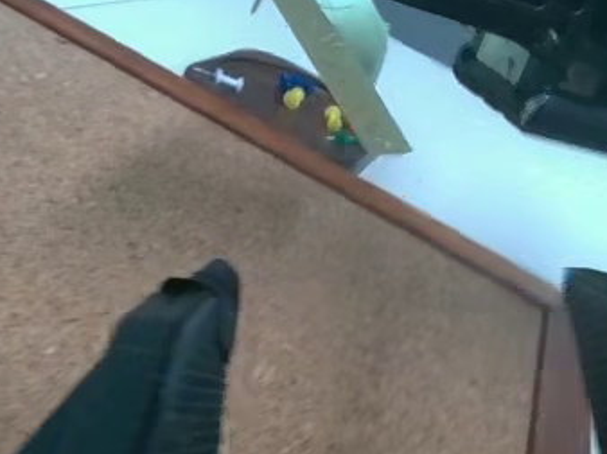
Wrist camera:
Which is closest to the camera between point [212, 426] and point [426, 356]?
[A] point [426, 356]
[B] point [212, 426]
[B] point [212, 426]
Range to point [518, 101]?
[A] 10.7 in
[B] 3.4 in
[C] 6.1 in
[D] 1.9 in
[C] 6.1 in
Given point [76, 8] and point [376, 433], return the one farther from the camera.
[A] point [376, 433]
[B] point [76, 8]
[B] point [76, 8]
